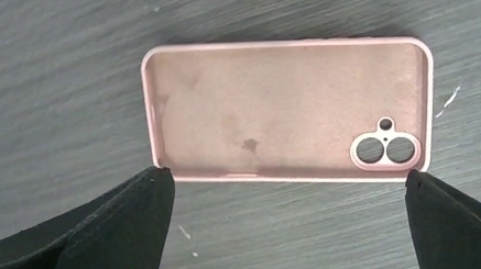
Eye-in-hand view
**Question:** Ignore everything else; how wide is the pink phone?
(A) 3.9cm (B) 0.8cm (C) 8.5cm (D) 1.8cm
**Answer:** C

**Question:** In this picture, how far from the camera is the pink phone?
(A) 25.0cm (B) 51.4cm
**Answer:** A

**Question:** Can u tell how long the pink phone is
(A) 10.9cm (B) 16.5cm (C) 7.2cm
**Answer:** B

